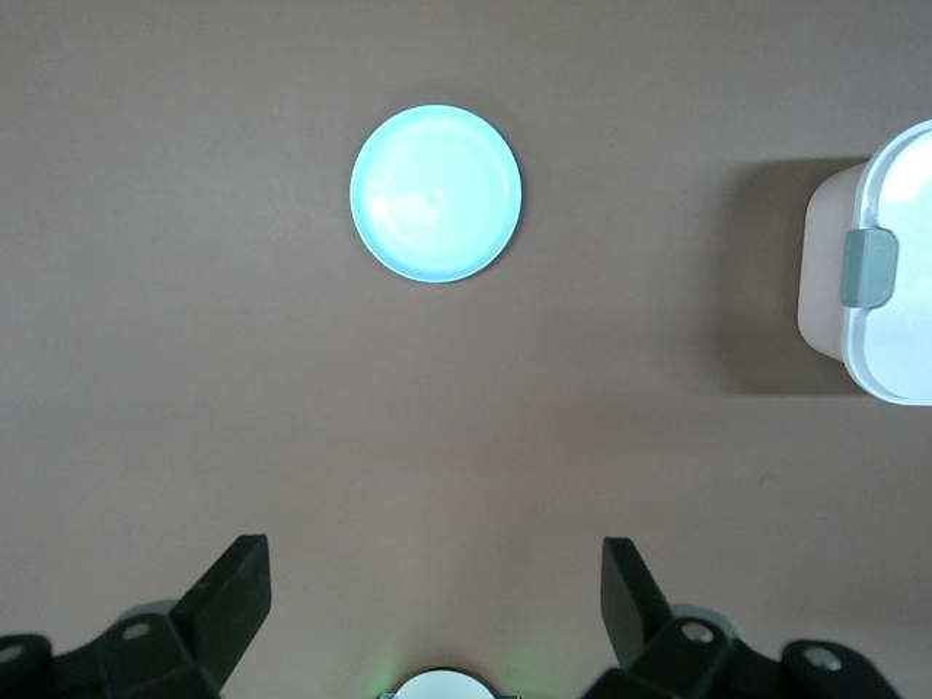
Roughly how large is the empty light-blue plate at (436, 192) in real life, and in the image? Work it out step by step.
Actual size ≈ 18.6 cm
Edge pixels: (436, 105), (436, 281)
Size in pixels = 281 − 105 = 176 px
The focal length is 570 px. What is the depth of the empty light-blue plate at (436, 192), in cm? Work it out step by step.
Depth = focal length × actual size ÷ size in pixels = 570 × 18.6 ÷ 176 = 60.2 cm
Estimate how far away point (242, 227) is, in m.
0.64
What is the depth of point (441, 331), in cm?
65.0
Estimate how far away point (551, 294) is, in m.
0.64
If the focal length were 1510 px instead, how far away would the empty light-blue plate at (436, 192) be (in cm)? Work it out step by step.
Depth = focal length × actual size ÷ size in pixels = 1510 × 18.6 ÷ 176 = 159.6 cm
